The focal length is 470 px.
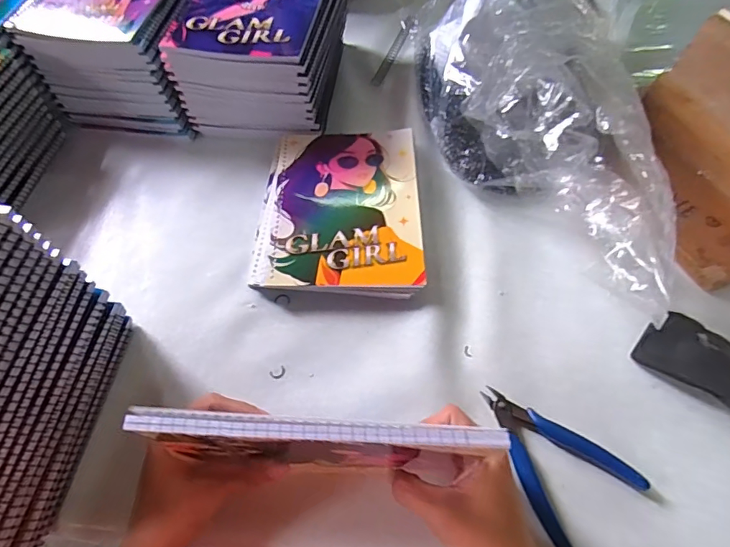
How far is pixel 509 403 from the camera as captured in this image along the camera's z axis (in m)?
0.390

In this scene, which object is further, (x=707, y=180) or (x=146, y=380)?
(x=707, y=180)

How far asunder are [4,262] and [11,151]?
0.294 metres

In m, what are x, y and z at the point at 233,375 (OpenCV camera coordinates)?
(-0.116, 0.090, 0.402)

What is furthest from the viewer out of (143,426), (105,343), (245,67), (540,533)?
(245,67)

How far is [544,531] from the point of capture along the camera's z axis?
13.53 inches

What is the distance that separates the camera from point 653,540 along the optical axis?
347 millimetres

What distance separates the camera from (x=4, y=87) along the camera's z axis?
45.9cm

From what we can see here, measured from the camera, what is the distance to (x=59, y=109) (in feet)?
1.746

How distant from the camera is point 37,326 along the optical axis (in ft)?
0.990

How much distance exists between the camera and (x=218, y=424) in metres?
0.241

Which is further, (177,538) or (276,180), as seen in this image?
(276,180)

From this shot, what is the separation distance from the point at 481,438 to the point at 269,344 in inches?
8.97

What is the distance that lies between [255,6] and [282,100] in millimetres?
110

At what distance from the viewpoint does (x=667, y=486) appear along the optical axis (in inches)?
14.47

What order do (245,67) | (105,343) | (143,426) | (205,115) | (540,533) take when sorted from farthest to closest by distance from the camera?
(205,115)
(245,67)
(105,343)
(540,533)
(143,426)

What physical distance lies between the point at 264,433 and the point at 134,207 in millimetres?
357

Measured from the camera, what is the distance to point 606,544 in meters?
0.344

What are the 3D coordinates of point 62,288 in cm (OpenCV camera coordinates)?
(-21.9, 1.1, 32.1)

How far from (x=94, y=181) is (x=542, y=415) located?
0.521 meters

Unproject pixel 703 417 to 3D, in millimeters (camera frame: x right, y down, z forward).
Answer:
(261, 112, 385)

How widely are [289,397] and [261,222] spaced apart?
18.0 cm

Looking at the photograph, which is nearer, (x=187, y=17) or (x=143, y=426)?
(x=143, y=426)
